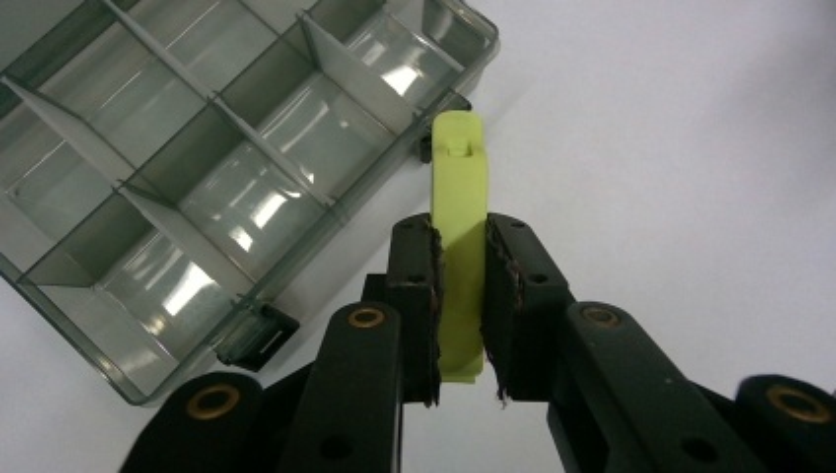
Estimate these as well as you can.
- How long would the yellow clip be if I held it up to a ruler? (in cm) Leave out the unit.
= 6
